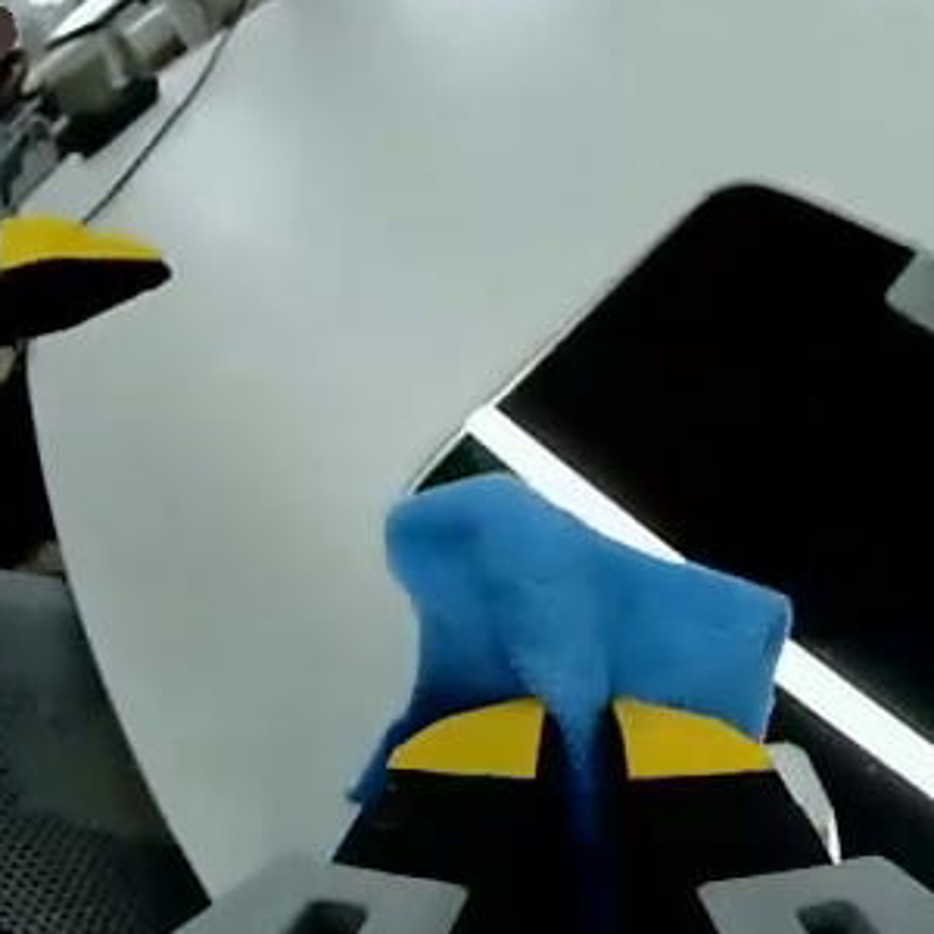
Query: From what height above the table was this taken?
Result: 14.2 cm.
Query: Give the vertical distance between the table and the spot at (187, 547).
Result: 0.0 cm.
